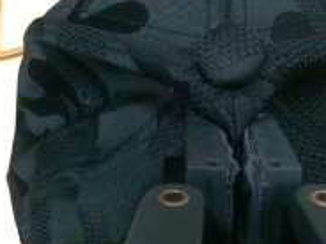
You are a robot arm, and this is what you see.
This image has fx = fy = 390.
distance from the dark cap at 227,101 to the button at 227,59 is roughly 1.0 centimeters
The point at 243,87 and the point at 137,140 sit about 3.2 centimeters from each other.
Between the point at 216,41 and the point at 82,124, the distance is 5.0 centimeters.
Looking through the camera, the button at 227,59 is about 9.3 centimeters away.
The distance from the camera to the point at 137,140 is 10.5 centimeters.
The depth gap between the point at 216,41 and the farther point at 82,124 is 2.6 centimeters.
